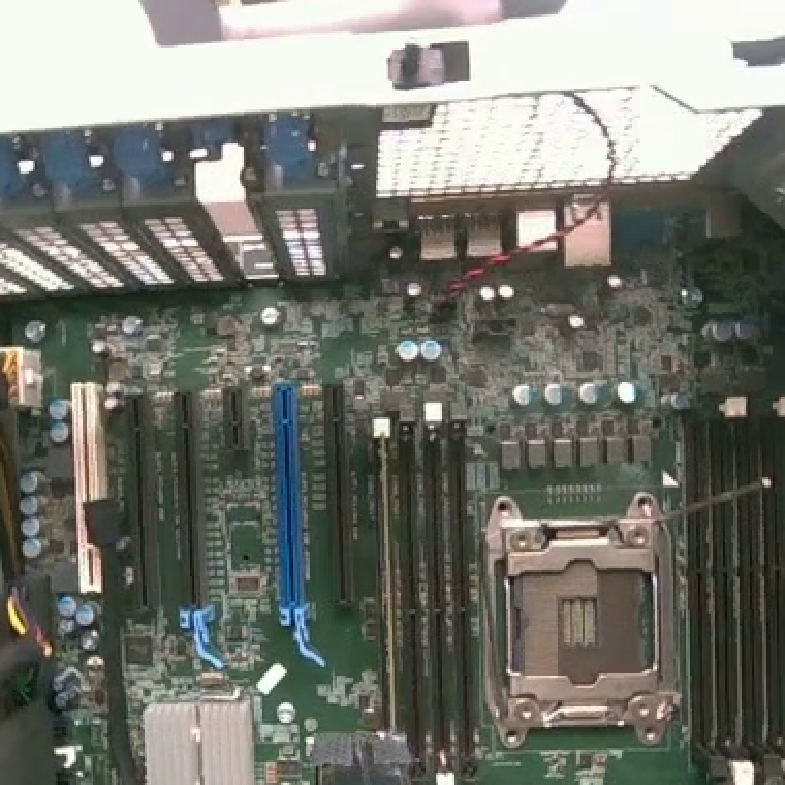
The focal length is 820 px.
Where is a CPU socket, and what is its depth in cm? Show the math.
Position in the image: (579, 606)
Edge pixels: (577, 519), (583, 726)
Apparent size = √((583 - 577)² + (726 - 519)²) = 207 px
Physical size ≈ 8.3 cm
Distance from the camera = focal length × physical size / apparent size = 820 × 8.3 / 207 = 32.9 cm
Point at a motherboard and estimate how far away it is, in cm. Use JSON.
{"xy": [472, 529], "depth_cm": 33.3}
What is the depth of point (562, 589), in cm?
32.9
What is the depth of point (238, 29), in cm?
34.8
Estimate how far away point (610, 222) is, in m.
0.318
